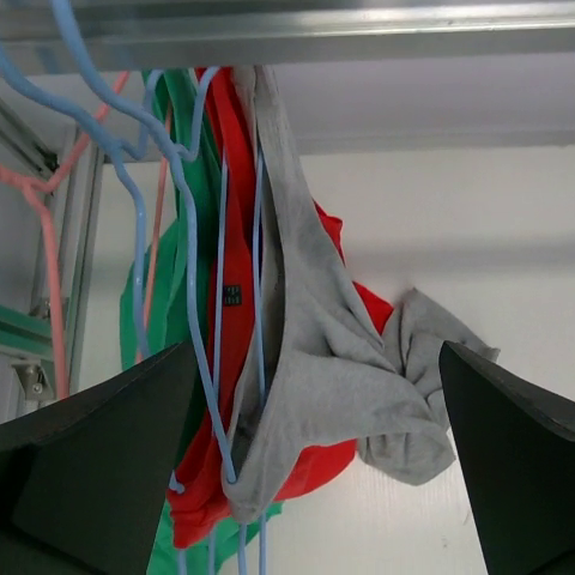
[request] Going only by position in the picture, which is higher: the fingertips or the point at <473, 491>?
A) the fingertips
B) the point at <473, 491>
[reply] A
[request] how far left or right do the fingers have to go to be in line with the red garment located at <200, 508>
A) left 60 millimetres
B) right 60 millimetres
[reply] A
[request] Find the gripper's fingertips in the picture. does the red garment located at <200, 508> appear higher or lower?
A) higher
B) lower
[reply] B
